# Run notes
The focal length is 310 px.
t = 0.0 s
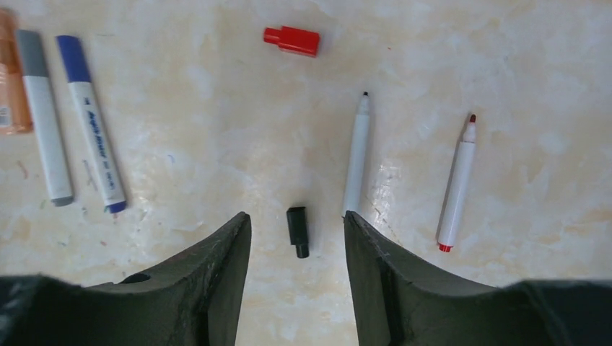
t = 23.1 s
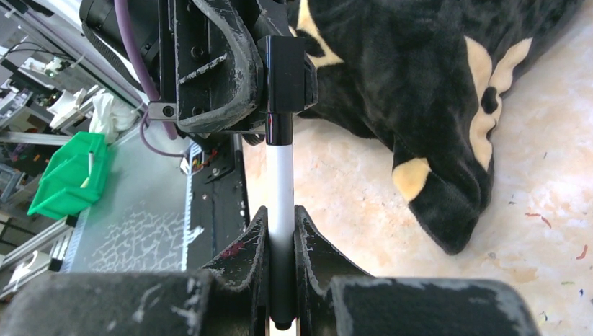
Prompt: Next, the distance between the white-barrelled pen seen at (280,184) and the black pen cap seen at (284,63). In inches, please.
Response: 1.5 inches

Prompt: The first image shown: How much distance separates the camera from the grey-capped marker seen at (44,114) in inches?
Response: 8.5 inches

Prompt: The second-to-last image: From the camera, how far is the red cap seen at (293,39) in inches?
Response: 7.4 inches

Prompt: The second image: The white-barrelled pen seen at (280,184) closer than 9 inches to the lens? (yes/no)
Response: yes

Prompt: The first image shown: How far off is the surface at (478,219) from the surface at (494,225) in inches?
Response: 0.4 inches

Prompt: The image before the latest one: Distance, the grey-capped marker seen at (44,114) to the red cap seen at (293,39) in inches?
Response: 7.2 inches

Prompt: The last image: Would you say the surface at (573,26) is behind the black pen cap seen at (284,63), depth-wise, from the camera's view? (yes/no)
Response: yes

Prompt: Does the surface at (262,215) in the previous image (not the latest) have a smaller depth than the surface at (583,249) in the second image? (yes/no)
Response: yes

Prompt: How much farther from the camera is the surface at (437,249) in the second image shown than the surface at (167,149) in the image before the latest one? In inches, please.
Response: 4.0 inches

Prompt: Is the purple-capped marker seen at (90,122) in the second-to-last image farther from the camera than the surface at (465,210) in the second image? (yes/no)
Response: no

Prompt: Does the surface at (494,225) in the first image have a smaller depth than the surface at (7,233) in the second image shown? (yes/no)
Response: yes

